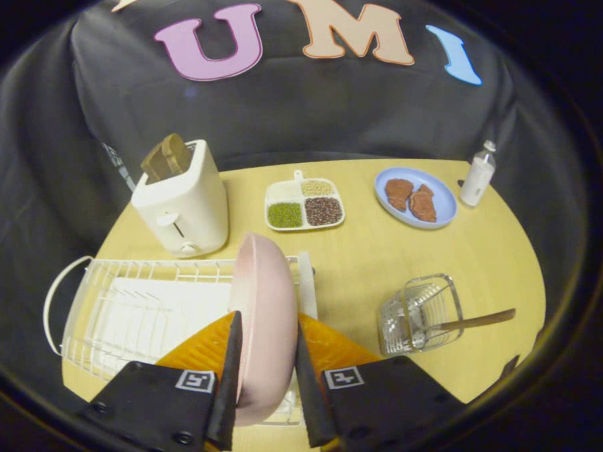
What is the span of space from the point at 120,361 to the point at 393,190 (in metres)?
0.667

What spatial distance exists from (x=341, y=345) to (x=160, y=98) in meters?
0.778

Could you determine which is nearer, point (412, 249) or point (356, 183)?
point (412, 249)

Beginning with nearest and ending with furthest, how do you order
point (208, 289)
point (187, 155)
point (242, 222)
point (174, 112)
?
point (208, 289) < point (187, 155) < point (242, 222) < point (174, 112)

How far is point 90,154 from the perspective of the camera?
1.555ft

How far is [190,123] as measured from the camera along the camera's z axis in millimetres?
558

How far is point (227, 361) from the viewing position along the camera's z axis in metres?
0.075

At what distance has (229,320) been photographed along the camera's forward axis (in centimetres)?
11.8

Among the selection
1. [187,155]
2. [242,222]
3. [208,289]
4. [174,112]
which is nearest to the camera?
[208,289]

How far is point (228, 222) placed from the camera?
42.7cm

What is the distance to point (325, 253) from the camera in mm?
379

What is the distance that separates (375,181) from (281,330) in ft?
1.500

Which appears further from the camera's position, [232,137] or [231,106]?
[232,137]

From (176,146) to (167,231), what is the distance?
0.605ft

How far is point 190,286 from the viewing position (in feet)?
1.047

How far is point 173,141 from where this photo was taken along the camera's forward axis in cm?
33.0

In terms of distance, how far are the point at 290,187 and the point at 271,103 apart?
1.035 feet

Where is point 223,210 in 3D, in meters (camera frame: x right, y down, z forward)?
(-0.155, -0.035, 0.420)

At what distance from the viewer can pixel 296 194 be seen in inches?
18.82

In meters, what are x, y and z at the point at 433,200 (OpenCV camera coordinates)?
(0.317, -0.068, 0.452)

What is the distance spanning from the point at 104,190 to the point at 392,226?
95.0cm

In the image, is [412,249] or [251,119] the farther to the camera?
[251,119]

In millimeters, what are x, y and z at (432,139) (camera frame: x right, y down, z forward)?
(464, -332, 596)
